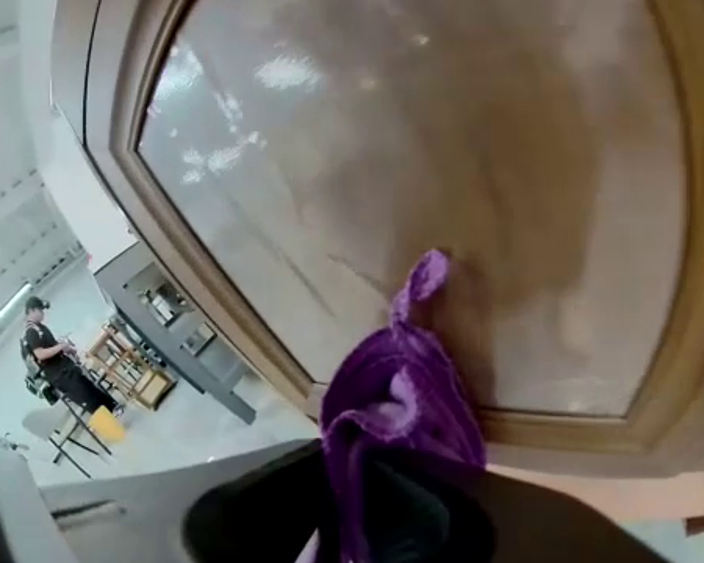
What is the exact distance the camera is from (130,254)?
597 millimetres

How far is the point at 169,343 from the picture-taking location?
25.87 inches

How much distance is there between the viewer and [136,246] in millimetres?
617

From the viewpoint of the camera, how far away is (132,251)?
1.974ft

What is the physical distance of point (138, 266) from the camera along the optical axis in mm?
615

